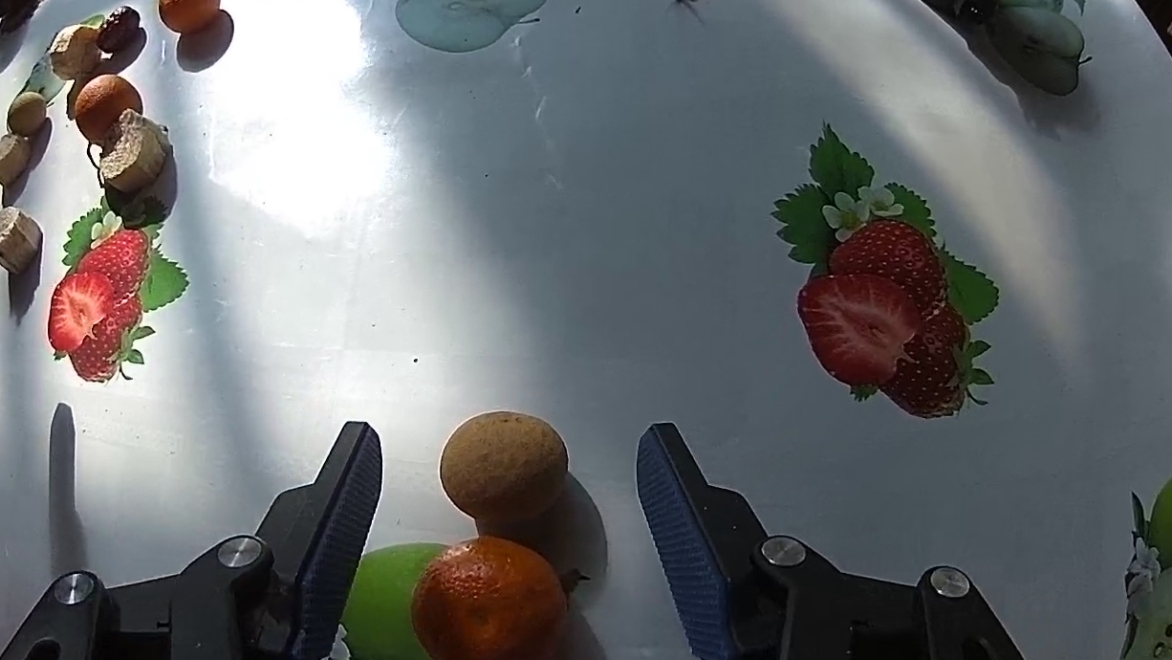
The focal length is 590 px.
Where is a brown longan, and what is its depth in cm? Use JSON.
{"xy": [505, 467], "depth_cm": 12.1}
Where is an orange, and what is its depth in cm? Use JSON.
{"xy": [490, 608], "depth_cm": 10.5}
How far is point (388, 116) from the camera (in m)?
0.195
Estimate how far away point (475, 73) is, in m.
0.198
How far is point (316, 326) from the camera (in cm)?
16.6
